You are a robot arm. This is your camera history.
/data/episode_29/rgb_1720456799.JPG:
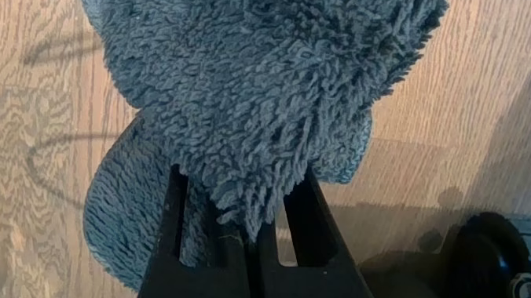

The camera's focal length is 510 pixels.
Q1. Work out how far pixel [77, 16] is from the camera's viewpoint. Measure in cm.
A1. approx. 45.6 cm

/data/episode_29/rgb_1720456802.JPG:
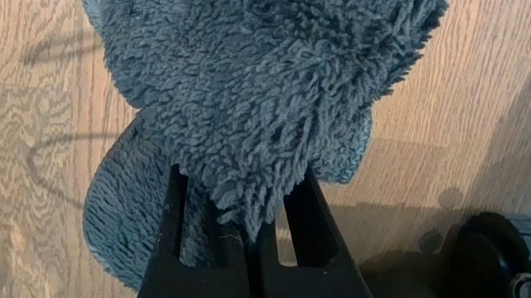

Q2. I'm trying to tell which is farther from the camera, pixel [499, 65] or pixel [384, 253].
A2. pixel [384, 253]

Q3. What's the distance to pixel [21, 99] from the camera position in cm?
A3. approx. 48.8 cm

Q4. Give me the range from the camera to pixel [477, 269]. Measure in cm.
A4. approx. 55.6 cm

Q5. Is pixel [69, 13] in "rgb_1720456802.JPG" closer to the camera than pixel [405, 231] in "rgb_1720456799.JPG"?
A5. yes

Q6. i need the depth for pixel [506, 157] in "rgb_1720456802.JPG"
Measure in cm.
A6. approx. 58.5 cm

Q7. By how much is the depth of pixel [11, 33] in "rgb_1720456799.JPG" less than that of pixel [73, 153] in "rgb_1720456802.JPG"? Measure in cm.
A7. 7.0 cm

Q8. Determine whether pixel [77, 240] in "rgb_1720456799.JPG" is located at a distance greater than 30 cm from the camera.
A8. yes

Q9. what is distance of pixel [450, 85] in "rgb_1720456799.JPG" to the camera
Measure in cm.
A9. approx. 53.6 cm

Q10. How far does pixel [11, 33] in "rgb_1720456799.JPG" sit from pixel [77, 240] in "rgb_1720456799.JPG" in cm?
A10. approx. 25.1 cm

